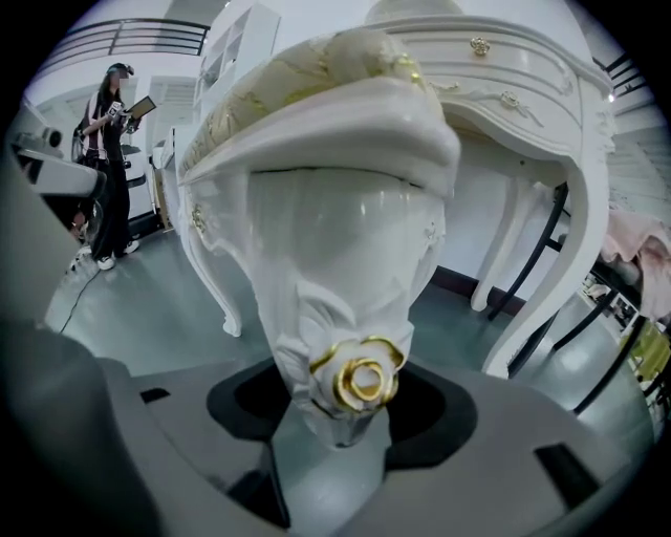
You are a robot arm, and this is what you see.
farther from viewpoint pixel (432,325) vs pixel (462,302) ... pixel (462,302)
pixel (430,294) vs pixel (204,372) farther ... pixel (430,294)
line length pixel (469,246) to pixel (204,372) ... 98.8 centimetres
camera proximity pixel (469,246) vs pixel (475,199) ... pixel (475,199)
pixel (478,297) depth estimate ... 52.9 centimetres
